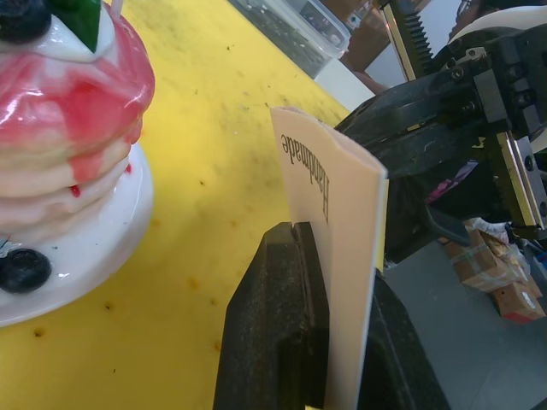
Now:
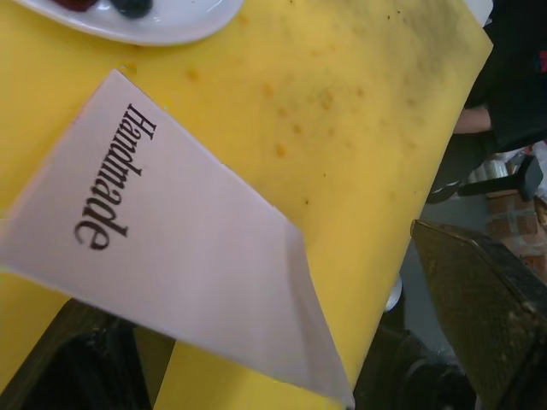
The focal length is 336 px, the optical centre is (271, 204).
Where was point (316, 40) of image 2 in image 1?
[233, 208]
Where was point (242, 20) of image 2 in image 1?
[156, 223]
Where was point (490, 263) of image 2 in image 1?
on the gripper
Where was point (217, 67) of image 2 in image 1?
[137, 283]
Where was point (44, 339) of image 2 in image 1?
on the gripper
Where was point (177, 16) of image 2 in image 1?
[85, 262]
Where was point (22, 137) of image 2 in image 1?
out of view
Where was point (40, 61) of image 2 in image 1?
out of view
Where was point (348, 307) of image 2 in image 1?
out of view
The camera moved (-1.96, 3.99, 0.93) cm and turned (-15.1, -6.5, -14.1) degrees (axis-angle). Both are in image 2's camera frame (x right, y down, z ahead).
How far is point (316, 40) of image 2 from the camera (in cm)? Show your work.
In image 1: (233, 208)
Lens distortion: small
Without the rotation = (233, 208) rotated by (15.1, 6.5, 14.1) degrees = (282, 114)
Parallax in y = 114 - 40 = 74 px
Pixels from centre = 114 - 204 = -90 px
Depth = (focal length * move down - pixels from centre * move ahead) / parallax = (336 * 3.99 - (-90) * 0.93) / 74 = (1340.64 - (-83.7)) / 74 = 1424.34 / 74 = 19.2 cm
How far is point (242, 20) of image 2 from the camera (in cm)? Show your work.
In image 1: (156, 223)
Lens distortion: small
Without the rotation = (156, 223) rotated by (15.1, 6.5, 14.1) degrees = (204, 111)
Parallax in y = 111 - 20 = 91 px
Pixels from centre = 111 - 204 = -93 px
Depth = (focal length * move down - pixels from centre * move ahead) / parallax = (336 * 3.99 - (-93) * 0.93) / 91 = (1340.64 - (-86.49)) / 91 = 1427.13 / 91 = 15.7 cm
